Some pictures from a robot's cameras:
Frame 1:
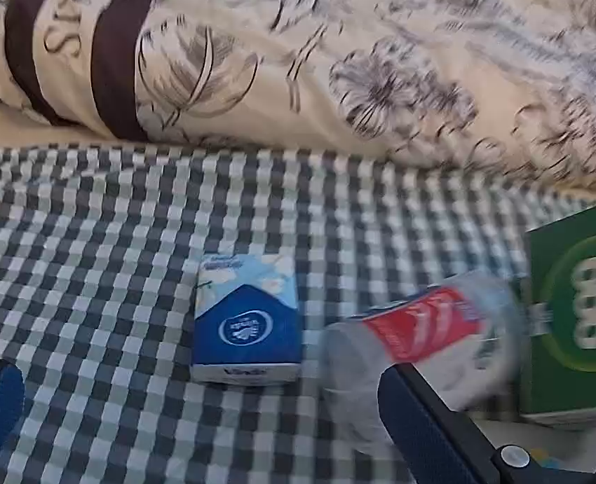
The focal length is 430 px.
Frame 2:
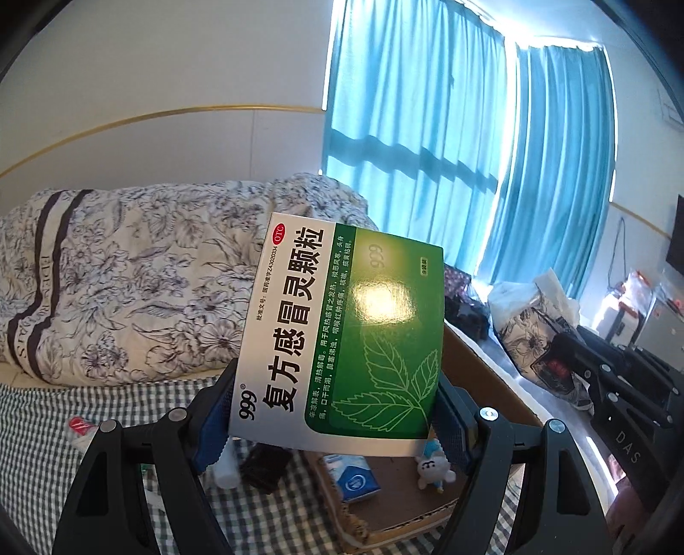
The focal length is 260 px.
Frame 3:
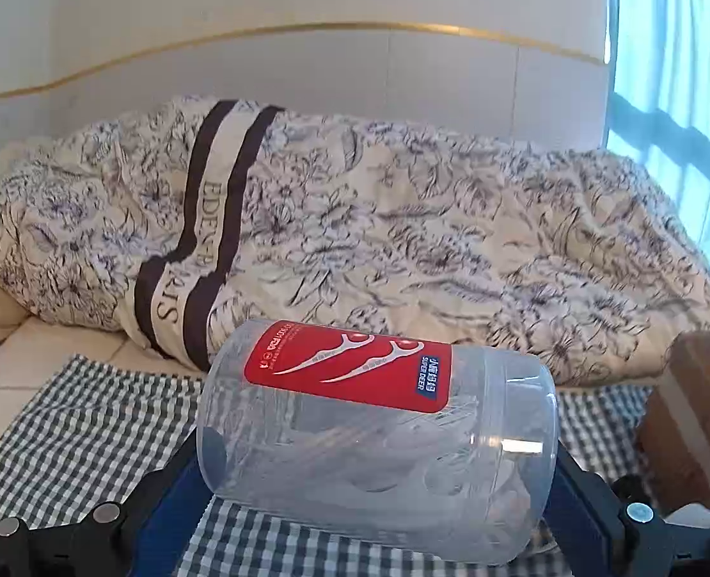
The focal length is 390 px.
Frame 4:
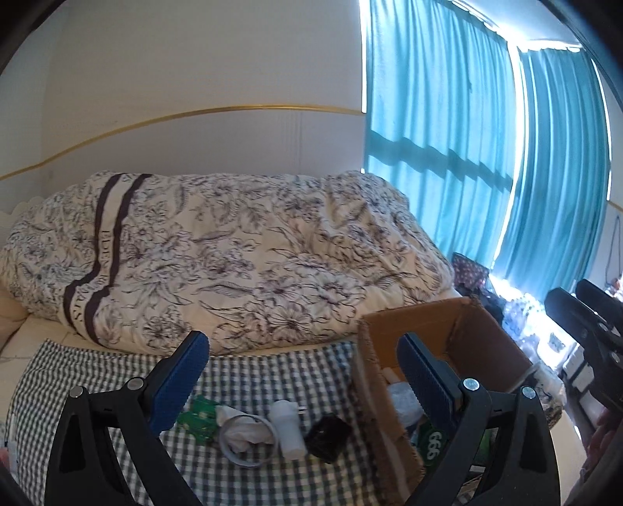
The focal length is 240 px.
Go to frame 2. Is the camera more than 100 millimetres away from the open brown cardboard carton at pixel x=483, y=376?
Yes
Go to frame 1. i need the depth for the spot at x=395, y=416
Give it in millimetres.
109 millimetres
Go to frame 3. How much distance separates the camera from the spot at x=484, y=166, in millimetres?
705 millimetres
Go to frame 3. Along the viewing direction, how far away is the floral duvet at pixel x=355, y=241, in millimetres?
660 millimetres
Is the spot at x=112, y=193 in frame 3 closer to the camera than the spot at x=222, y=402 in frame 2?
No
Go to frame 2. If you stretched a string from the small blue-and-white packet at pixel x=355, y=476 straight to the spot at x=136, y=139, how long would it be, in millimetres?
1333 millimetres
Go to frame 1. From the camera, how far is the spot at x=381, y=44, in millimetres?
328 millimetres
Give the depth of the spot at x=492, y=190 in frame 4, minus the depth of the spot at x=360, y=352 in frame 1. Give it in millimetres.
1221 millimetres
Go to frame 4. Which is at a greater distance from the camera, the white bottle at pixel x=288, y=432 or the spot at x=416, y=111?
The spot at x=416, y=111
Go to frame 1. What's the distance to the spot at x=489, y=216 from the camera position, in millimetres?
306 millimetres
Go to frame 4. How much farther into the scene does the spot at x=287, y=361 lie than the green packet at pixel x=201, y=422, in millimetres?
138 millimetres
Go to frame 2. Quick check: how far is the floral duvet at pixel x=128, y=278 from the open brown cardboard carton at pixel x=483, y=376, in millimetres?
742 millimetres
